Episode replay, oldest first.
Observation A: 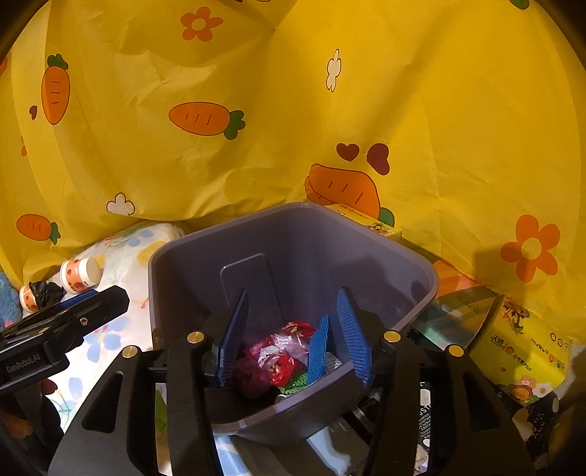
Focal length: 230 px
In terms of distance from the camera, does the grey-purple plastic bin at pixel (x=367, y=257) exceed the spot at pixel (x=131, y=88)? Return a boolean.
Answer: False
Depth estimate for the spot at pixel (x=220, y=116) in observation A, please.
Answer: The camera is 419 millimeters from the spot at pixel (x=220, y=116) in observation A.
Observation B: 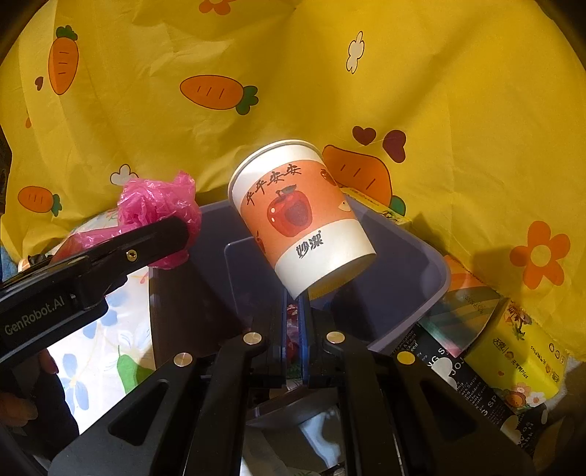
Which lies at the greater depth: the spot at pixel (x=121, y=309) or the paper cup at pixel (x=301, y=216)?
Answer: That would be the spot at pixel (x=121, y=309).
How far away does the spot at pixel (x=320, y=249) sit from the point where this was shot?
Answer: Looks like 104 millimeters.
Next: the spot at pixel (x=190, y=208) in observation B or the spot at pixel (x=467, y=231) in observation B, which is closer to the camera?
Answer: The spot at pixel (x=190, y=208) in observation B sits closer.
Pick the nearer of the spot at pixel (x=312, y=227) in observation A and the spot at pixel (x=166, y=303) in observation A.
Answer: The spot at pixel (x=166, y=303) in observation A is closer.
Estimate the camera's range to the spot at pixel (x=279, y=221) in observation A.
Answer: It's about 324 millimeters away.
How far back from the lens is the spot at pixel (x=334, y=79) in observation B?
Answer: About 301 millimeters from the camera.
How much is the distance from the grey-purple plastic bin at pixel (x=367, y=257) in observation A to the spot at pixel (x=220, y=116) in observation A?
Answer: About 409 millimeters.
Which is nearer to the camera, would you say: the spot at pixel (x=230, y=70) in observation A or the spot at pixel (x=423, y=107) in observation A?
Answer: Going with the spot at pixel (x=423, y=107) in observation A.
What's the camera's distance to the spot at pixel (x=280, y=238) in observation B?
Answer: Its depth is about 112 millimeters.
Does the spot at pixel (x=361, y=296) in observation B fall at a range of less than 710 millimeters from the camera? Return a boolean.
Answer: True
